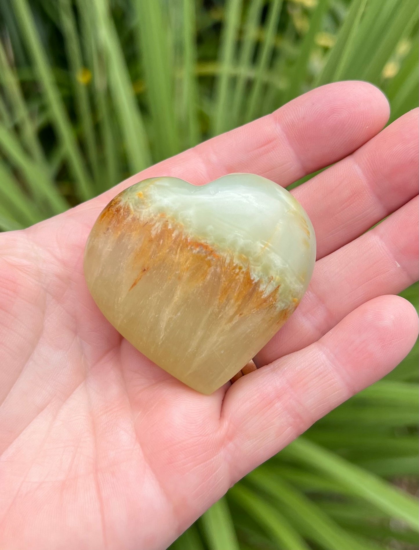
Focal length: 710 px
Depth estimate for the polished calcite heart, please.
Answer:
8 inches
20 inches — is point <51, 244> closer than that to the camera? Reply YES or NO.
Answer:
YES
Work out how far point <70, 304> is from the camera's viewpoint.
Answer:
8 inches
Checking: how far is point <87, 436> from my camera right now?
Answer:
8 inches
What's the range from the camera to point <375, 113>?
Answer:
8 inches
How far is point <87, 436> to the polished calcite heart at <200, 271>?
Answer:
2 inches
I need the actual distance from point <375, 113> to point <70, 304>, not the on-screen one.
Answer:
4 inches
